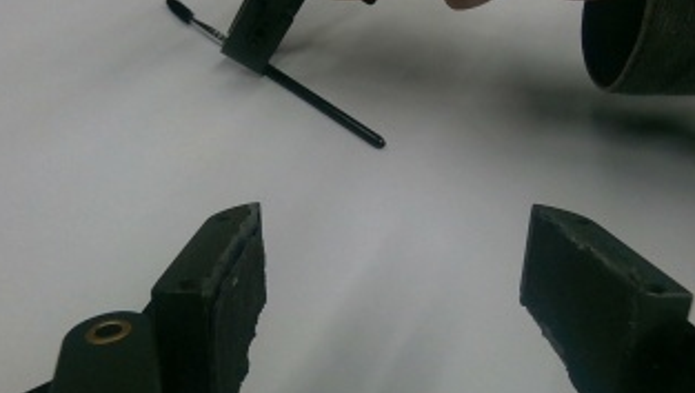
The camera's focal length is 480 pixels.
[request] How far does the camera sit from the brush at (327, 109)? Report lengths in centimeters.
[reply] 25.7
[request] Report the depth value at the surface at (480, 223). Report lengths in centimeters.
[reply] 22.8
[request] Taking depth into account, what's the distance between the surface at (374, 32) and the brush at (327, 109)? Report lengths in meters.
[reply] 0.084
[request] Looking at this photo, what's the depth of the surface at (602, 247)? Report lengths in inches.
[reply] 3.2
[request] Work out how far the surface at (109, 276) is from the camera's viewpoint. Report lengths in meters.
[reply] 0.190
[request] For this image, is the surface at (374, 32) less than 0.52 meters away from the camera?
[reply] Yes.
